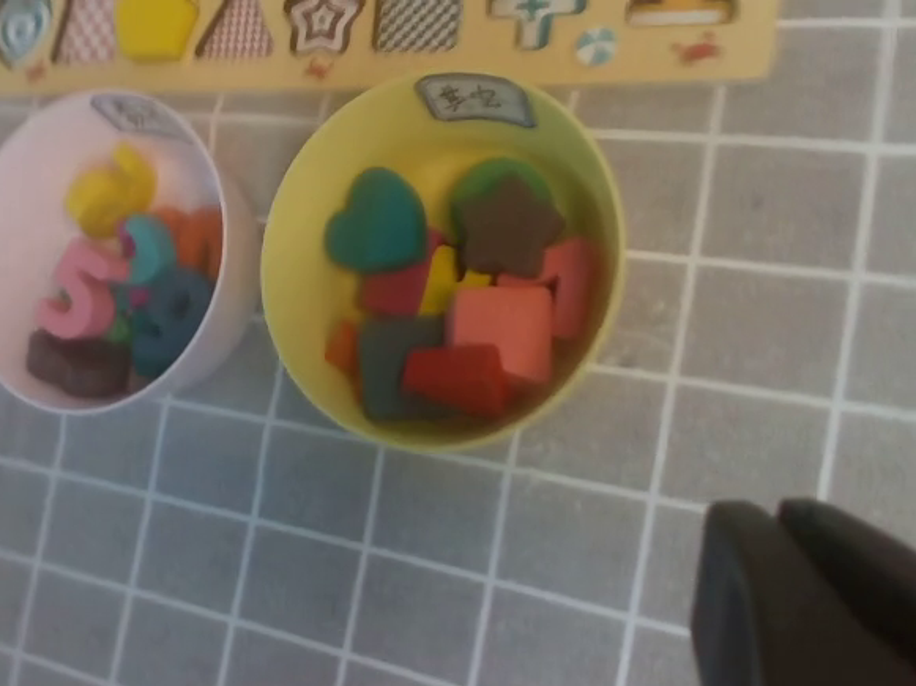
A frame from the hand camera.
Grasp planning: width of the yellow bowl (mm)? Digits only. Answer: 117
